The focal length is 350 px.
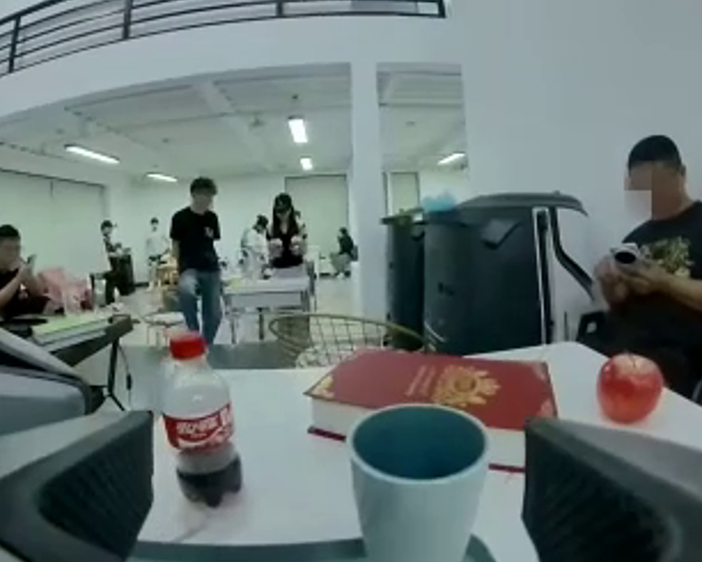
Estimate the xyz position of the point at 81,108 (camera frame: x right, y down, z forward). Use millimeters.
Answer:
(-3053, -1930, 3020)

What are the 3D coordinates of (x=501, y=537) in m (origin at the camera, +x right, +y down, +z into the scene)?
(0.120, 0.203, 0.231)

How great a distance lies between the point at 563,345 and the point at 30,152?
6558mm

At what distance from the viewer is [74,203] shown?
493.4 centimetres

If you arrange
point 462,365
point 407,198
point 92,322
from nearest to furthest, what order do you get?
point 462,365 → point 92,322 → point 407,198

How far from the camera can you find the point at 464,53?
2.468 m

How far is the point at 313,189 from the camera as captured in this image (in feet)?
17.741

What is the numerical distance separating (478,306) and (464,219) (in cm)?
33.1

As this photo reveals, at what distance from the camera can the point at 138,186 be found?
5043mm

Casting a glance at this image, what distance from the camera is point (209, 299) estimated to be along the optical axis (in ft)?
10.055

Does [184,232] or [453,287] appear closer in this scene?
[453,287]

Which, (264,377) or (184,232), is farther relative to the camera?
(184,232)

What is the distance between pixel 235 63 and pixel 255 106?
1308 millimetres

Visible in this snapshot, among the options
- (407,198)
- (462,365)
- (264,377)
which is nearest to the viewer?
(462,365)

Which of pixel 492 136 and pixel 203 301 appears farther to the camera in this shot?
pixel 203 301

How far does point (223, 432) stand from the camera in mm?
273

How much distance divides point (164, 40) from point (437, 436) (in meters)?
3.499

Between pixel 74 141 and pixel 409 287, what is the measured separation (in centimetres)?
501.8

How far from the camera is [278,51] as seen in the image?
247.6cm

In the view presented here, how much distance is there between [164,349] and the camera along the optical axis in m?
3.223

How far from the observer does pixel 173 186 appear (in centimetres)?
514.4

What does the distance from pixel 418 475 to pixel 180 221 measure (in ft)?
10.399

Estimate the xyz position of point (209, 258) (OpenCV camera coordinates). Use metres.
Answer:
(-1.300, -0.204, 3.041)
